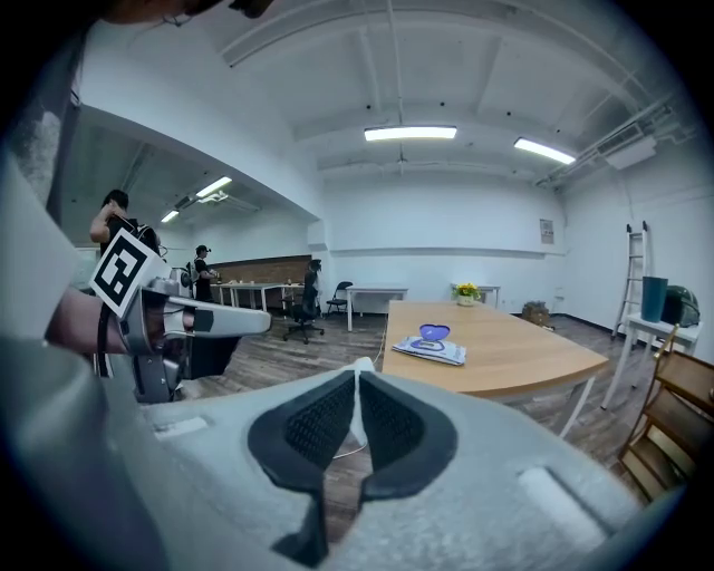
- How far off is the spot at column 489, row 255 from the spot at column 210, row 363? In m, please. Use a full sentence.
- The distance of the spot at column 210, row 363 from the spot at column 489, row 255 is about 4.01 m.
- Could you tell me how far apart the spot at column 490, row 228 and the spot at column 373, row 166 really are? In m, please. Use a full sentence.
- distance from the spot at column 490, row 228 to the spot at column 373, row 166 is roughly 2.64 m
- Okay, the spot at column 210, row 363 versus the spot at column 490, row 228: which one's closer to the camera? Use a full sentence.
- Of the spot at column 210, row 363 and the spot at column 490, row 228, the one in front from the camera's view is the spot at column 210, row 363.
